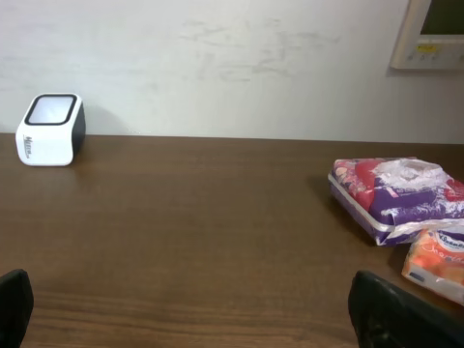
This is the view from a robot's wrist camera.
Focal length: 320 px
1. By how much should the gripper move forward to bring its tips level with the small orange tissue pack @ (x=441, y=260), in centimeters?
Approximately 17.3 centimeters.
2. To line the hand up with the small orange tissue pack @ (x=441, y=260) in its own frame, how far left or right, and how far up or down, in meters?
Right 0.251 meters, down 0.134 meters.
